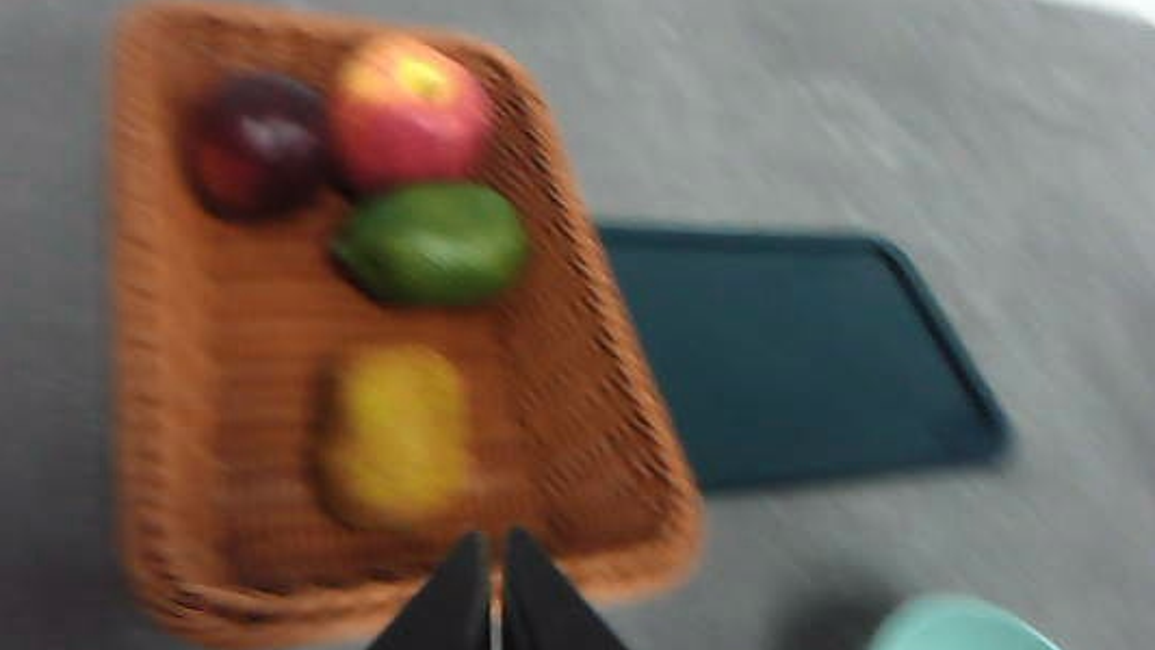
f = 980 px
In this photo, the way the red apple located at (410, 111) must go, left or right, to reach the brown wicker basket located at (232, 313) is left.
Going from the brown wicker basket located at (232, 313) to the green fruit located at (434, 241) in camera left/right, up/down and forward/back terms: 83 mm right, 29 mm up and 1 mm back.
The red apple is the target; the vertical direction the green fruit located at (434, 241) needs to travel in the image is up.
